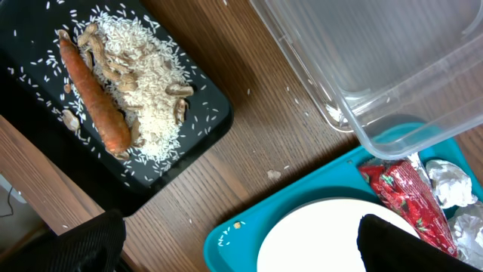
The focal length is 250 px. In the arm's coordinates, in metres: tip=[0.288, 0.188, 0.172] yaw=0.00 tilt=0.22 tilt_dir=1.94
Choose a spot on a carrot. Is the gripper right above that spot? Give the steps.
Carrot: at (108, 118)
Where the gripper would land: (255, 126)
Error right in the picture ≈ -0.148 m
Error up in the picture ≈ 0.012 m
Picture right, in the arm's axes = (cos(yaw), sin(yaw)) = (cos(0.00), sin(0.00)) = (1.000, 0.000)
Picture up, in the arm's axes = (-sin(yaw), cos(yaw)) = (0.000, 1.000)
Move = error right × picture right + error up × picture up = -0.148 × (1.000, 0.000) + 0.012 × (0.000, 1.000) = (-0.148, 0.012) m
New position = tip + move = (0.288, 0.188) + (-0.148, 0.012) = (0.140, 0.200) m
Distance to move = √((-0.148)² + 0.012²) = 0.148 m
Lined up (within 0.02 m)? 0.148 ≥ 0.02, so no
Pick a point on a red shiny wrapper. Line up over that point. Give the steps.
Red shiny wrapper: at (398, 185)
Where the gripper would land: (255, 126)
Error right in the picture ≈ 0.142 m
Error up in the picture ≈ -0.048 m
Picture right, in the arm's axes = (cos(yaw), sin(yaw)) = (cos(0.00), sin(0.00)) = (1.000, 0.000)
Picture up, in the arm's axes = (-sin(yaw), cos(yaw)) = (0.000, 1.000)
Move = error right × picture right + error up × picture up = 0.142 × (1.000, 0.000) + (-0.048) × (0.000, 1.000) = (0.142, -0.048) m
New position = tip + move = (0.288, 0.188) + (0.142, -0.048) = (0.430, 0.140) m
Distance to move = √(0.142² + (-0.048)²) = 0.150 m
Already lined up (within 0.02 m)? 0.150 ≥ 0.02, so no
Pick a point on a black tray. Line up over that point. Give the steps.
Black tray: at (121, 193)
Where the gripper would land: (255, 126)
Error right in the picture ≈ -0.159 m
Error up in the picture ≈ -0.084 m
Picture right, in the arm's axes = (cos(yaw), sin(yaw)) = (cos(0.00), sin(0.00)) = (1.000, 0.000)
Picture up, in the arm's axes = (-sin(yaw), cos(yaw)) = (0.000, 1.000)
Move = error right × picture right + error up × picture up = -0.159 × (1.000, 0.000) + (-0.084) × (0.000, 1.000) = (-0.159, -0.084) m
New position = tip + move = (0.288, 0.188) + (-0.159, -0.084) = (0.129, 0.104) m
Distance to move = √((-0.159)² + (-0.084)²) = 0.180 m
Already lined up (within 0.02 m)? 0.180 ≥ 0.02, so no
